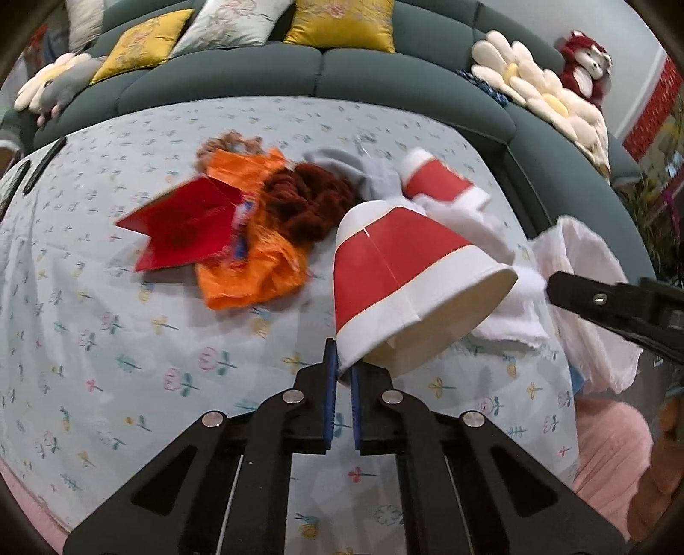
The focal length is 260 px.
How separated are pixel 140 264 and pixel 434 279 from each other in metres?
0.206

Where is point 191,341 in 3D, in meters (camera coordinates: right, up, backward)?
(-0.100, -0.042, -0.149)

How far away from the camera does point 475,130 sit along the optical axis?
697mm

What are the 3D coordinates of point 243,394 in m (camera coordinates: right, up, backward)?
(-0.060, -0.071, -0.140)

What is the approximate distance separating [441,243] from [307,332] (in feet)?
0.336

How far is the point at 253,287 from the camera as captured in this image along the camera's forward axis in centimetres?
15.5

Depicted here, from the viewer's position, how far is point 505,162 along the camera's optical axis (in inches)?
29.25

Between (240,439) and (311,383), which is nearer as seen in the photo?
(240,439)

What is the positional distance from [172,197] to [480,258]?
0.178 metres

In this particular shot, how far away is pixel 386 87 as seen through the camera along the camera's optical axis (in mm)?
619

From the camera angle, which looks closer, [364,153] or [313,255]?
[313,255]

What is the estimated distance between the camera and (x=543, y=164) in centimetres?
58.1

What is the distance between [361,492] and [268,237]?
0.580 ft

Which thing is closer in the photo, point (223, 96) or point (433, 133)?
point (433, 133)

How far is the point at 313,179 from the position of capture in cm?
20.5

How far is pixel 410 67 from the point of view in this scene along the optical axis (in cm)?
68.0

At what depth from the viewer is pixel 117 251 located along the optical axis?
0.555 ft

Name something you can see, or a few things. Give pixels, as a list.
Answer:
- worktop [86,341]
- red stuffed monkey [583,64]
